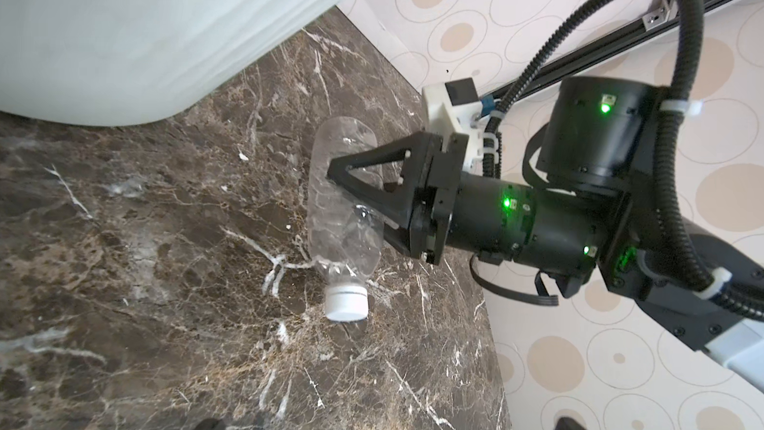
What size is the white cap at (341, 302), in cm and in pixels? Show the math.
Physical size ≈ 3.3 cm
Edges: (325, 302), (367, 302)
Apparent size = 367 − 325 = 42 px
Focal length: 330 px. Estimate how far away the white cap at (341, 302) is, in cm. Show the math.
Depth = focal length × physical size / apparent size = 330 × 3.3 / 42 = 25.9 cm
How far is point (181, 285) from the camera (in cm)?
17.9
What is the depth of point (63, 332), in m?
0.14
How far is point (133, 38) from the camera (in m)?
0.11
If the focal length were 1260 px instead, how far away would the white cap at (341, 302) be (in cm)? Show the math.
Depth = focal length × physical size / apparent size = 1260 × 3.3 / 42 = 99.0 cm
